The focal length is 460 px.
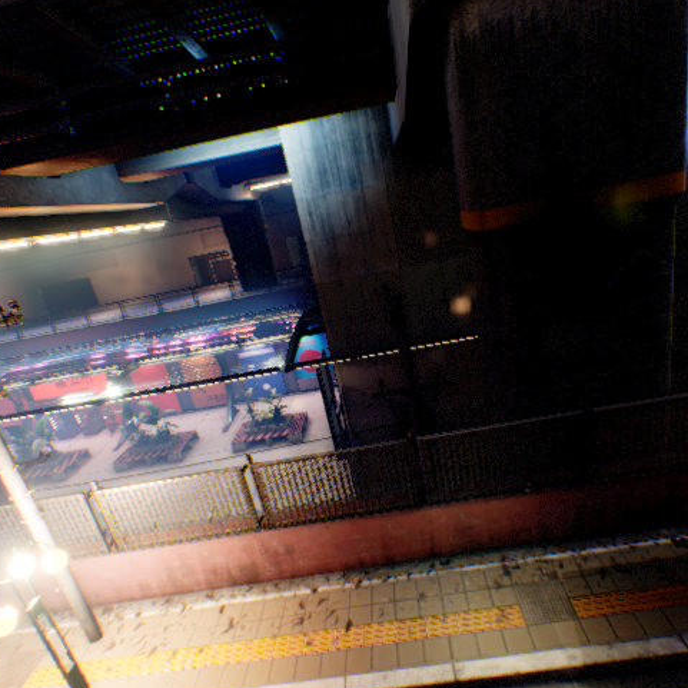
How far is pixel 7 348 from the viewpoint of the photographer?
32092 millimetres

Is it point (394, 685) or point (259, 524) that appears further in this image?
point (259, 524)

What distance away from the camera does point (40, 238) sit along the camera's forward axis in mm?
14819

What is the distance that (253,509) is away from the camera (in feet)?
23.1

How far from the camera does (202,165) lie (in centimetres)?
1708

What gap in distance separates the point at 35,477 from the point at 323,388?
62.4ft

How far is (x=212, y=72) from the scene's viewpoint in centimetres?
1058

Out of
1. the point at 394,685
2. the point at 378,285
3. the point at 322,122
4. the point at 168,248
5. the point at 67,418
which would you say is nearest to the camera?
the point at 394,685

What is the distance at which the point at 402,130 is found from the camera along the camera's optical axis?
1147 cm

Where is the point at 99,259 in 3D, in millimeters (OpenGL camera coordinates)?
(-26302, 9034, -51385)

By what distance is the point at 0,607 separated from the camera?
8030 mm

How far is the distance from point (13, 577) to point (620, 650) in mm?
9214

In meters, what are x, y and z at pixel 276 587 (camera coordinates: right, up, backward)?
(-1.09, -3.98, -7.40)

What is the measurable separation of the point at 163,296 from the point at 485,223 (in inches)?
1887

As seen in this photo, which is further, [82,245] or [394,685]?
[82,245]

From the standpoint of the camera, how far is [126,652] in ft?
22.5

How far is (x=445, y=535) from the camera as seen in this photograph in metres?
7.07

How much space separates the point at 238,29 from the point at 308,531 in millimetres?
10063

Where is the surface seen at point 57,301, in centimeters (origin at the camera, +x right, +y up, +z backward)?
(-3287, 485, -5492)

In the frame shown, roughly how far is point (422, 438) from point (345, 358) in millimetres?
9793

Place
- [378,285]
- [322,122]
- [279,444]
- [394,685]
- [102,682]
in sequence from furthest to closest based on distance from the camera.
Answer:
[279,444] > [378,285] > [322,122] > [102,682] > [394,685]

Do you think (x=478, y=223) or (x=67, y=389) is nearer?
(x=478, y=223)

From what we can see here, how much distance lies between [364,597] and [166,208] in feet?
70.0
